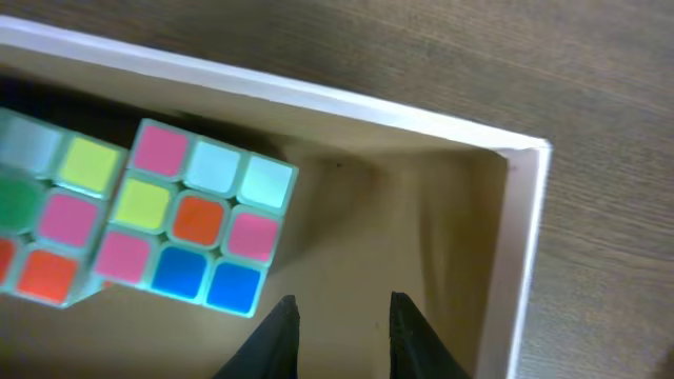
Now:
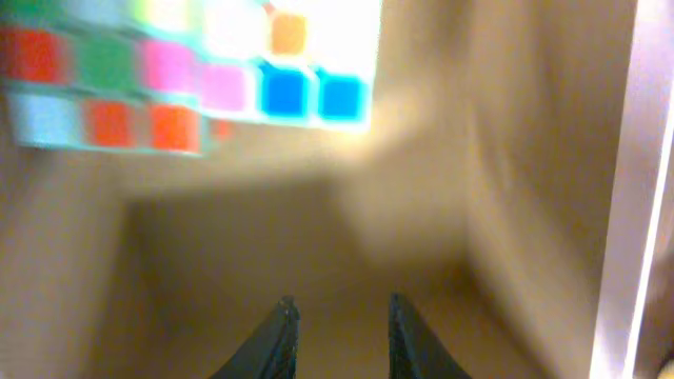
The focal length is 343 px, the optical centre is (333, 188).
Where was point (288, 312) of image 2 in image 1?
on the gripper
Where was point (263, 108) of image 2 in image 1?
[212, 302]
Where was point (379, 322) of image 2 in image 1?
out of view
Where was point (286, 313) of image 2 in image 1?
on the gripper
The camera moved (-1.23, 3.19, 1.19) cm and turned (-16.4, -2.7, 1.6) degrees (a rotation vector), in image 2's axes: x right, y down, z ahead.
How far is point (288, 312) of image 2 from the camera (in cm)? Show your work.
Same point in image 1: it moves with the camera, so can't triangulate
Depth by eye ≈ 8.0 cm
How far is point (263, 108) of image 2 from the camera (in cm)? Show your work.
Same point in image 1: (212, 302)
Lens distortion: small
With the camera's turn undone = (212, 302) rotated by (16.4, 2.7, -1.6) degrees = (237, 202)
Disparity in y = 202 − 108 = 94 px
Pixels from centre = 202 − 188 = 14 px
Depth = (focal length × move down − pixels from centre × move ahead) / disparity = (343 × 3.19 − 14 × 1.19) / 94 = (1094.17 − 16.66) / 94 = 1077.51 / 94 = 11.5 cm
